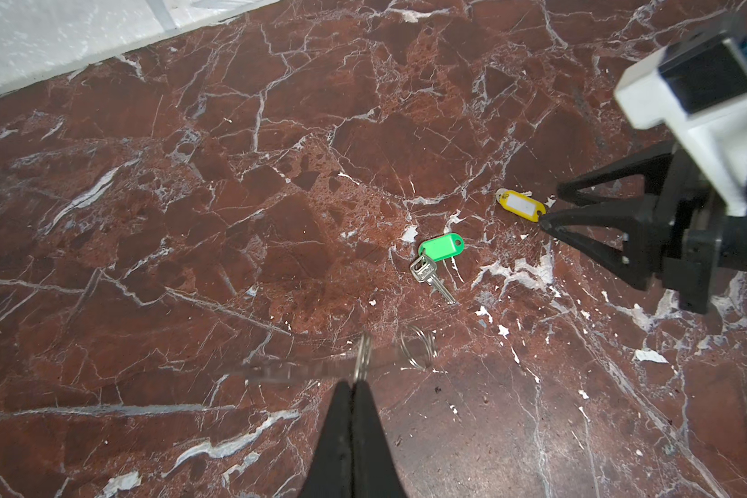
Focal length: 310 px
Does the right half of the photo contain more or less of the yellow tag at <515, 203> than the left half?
more

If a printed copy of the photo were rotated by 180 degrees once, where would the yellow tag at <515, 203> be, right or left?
left

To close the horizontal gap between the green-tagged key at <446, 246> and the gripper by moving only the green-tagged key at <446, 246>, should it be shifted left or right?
left

